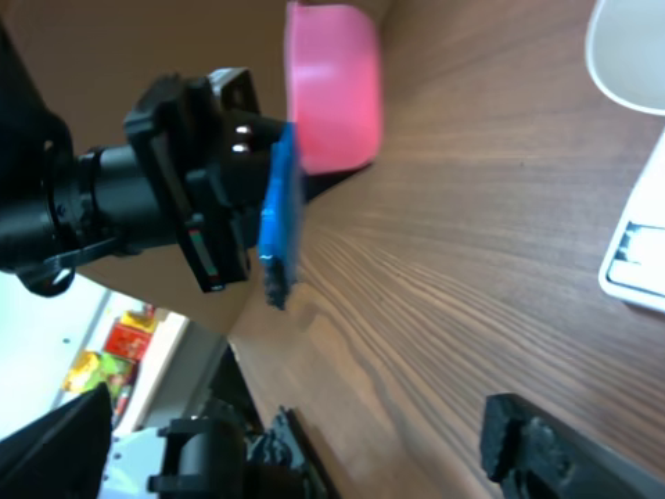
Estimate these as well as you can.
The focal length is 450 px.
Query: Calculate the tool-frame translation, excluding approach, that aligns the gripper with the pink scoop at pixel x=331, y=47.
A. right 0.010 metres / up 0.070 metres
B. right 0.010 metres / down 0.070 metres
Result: A. right 0.010 metres / up 0.070 metres
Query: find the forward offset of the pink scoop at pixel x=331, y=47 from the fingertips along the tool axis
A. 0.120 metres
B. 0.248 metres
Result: A. 0.120 metres
